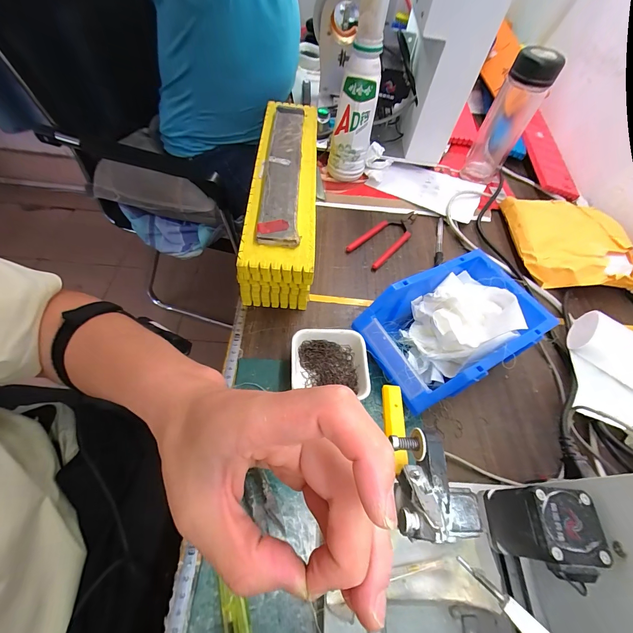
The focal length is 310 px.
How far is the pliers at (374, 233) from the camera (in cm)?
48.2
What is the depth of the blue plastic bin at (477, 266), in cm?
34.7
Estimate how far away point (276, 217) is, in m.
0.40
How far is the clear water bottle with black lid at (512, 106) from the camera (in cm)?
51.1
